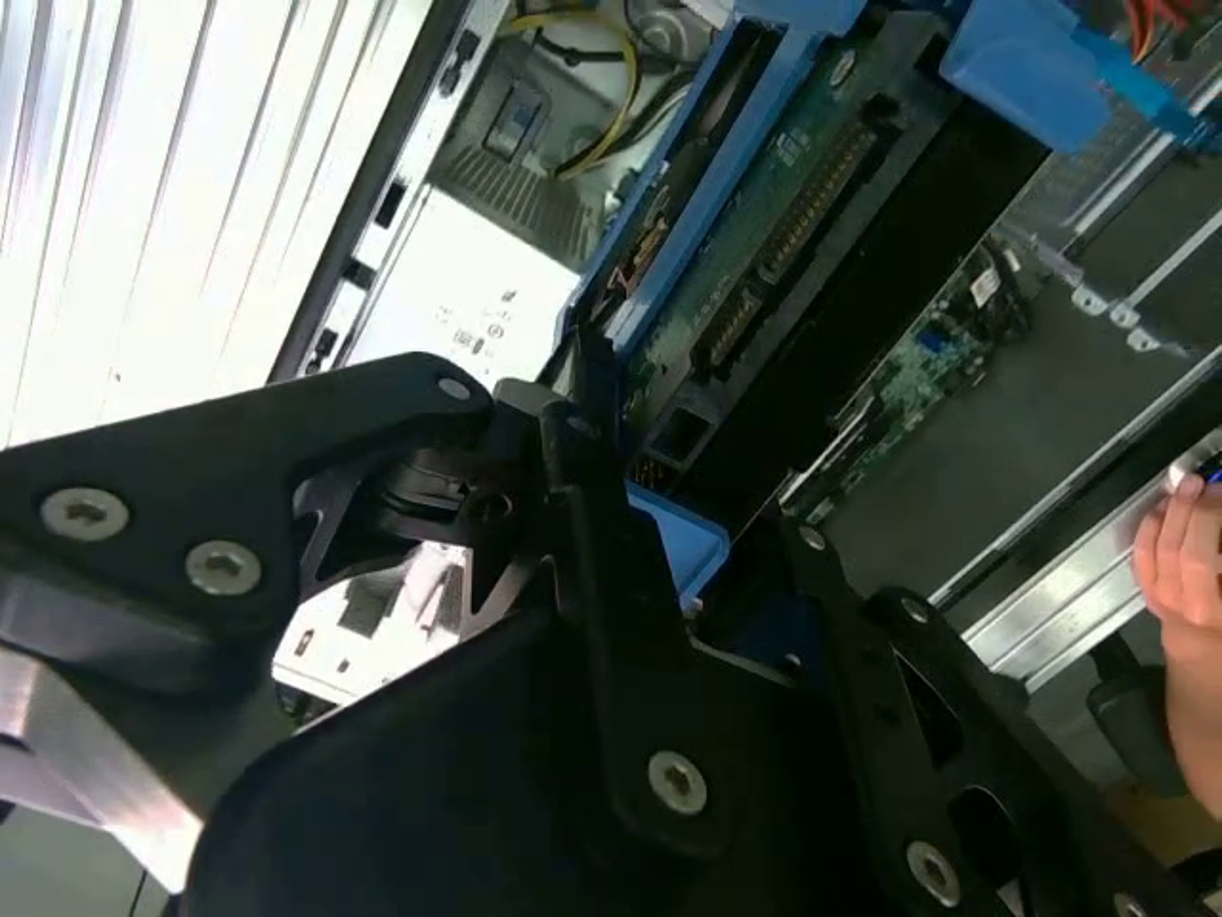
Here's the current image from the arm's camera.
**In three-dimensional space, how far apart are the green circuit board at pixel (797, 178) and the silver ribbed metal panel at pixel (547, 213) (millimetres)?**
262

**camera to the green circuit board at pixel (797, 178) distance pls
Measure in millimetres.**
111

